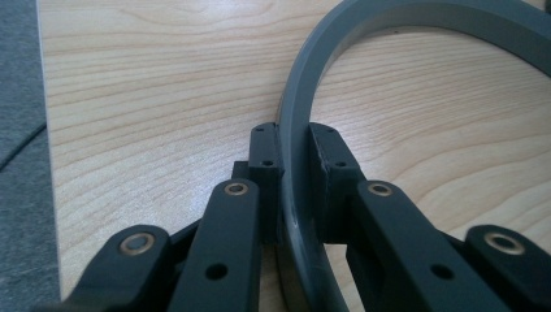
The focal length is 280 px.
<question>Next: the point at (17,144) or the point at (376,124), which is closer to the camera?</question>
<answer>The point at (376,124)</answer>
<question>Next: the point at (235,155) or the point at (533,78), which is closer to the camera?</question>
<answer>The point at (235,155)</answer>
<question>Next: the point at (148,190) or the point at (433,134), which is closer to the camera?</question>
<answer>The point at (148,190)</answer>
